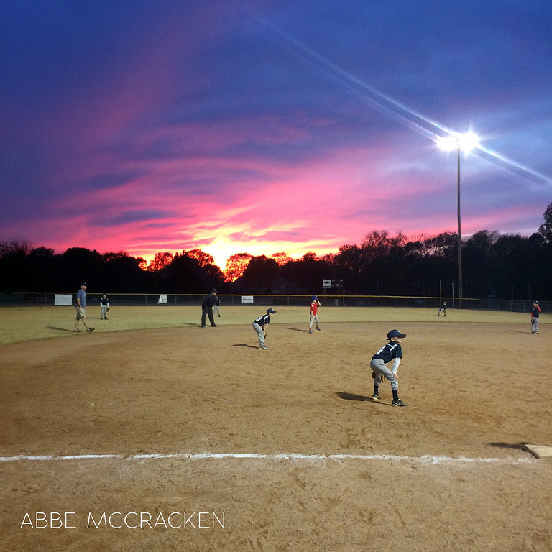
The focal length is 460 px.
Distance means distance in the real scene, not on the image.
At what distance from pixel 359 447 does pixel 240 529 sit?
3.01 metres

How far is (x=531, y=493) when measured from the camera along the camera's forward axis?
569 centimetres

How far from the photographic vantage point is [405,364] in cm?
1577

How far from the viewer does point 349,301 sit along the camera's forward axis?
60.1 m

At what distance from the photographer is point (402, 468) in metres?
6.45

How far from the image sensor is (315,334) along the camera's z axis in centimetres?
2692

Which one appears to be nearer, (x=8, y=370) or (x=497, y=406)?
(x=497, y=406)

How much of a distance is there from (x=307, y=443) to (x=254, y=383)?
4924mm

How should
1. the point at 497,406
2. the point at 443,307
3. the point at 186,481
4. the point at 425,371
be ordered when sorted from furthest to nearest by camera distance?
the point at 443,307, the point at 425,371, the point at 497,406, the point at 186,481

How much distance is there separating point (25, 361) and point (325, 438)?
1282 cm

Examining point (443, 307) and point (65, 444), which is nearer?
point (65, 444)

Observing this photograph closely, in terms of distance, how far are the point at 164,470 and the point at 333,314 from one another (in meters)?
41.8

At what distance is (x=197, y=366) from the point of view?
15.1 m

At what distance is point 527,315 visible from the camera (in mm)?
48938

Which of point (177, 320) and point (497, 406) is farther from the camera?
point (177, 320)

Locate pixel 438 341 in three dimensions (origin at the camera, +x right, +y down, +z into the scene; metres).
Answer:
(8.38, 3.36, 23.69)

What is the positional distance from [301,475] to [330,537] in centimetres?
155

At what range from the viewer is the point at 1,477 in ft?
20.0

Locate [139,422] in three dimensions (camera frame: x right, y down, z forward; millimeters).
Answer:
(-2602, 2793, 8703)

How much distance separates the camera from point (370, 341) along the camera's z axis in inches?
905

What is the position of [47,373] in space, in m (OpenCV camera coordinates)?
(-6.90, 2.94, 13.84)

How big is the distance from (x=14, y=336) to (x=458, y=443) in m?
24.1

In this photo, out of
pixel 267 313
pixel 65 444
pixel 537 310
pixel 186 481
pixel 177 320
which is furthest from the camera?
pixel 177 320
